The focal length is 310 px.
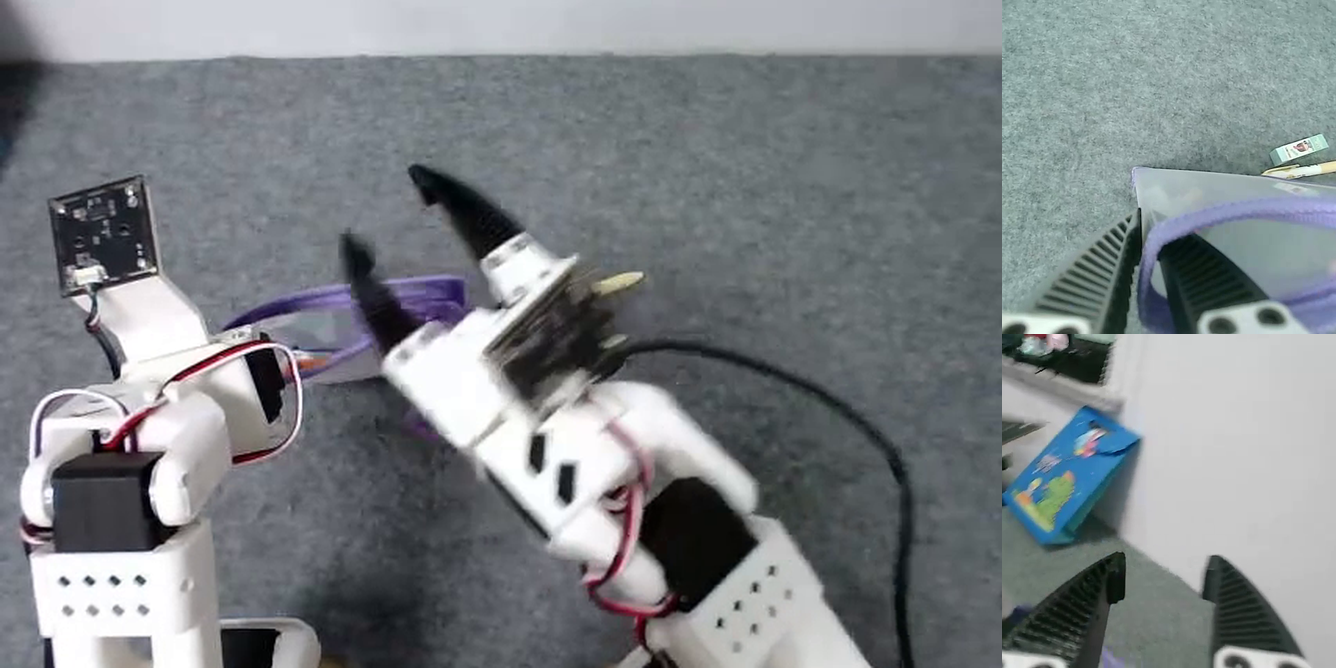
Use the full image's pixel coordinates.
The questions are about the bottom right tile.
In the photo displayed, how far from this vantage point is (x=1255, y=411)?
499 mm

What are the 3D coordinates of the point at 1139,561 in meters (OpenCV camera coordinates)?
(-0.056, 0.117, 0.605)

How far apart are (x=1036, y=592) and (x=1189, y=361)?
0.471 m

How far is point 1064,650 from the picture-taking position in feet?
0.254

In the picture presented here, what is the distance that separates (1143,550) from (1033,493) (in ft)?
0.894

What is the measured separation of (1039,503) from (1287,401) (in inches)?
19.65

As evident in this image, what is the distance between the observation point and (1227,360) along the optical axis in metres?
0.528

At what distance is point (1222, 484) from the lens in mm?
531

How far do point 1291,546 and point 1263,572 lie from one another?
0.061 meters

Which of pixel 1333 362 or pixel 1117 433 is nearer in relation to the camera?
pixel 1333 362

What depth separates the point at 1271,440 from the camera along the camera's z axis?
1.581 feet

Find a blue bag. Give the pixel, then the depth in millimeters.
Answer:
(1064,483), 656 millimeters

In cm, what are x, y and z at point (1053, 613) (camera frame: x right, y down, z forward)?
(-3.3, 3.2, 8.8)

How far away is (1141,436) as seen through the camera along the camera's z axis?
25.36 inches

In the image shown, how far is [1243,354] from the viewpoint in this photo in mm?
512

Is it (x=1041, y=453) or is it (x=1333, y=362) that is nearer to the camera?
(x=1333, y=362)

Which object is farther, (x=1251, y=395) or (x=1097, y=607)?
(x=1251, y=395)

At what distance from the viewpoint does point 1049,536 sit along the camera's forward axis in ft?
1.915
